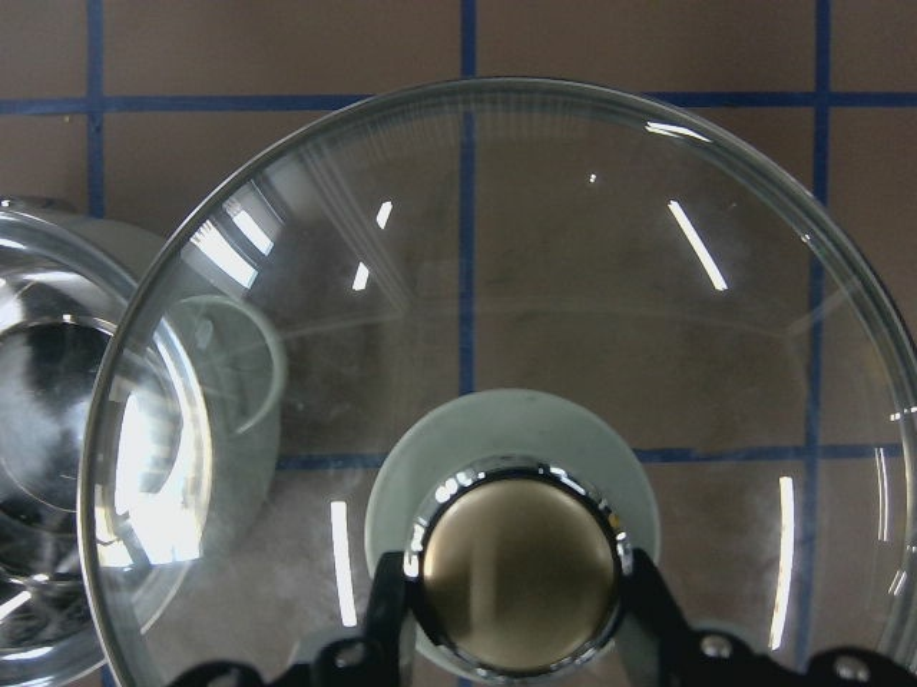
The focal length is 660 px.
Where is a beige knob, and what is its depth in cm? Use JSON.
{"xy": [517, 573], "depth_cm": 14.2}
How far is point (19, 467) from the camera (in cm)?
39.9
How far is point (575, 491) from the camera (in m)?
0.145
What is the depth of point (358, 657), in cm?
10.9
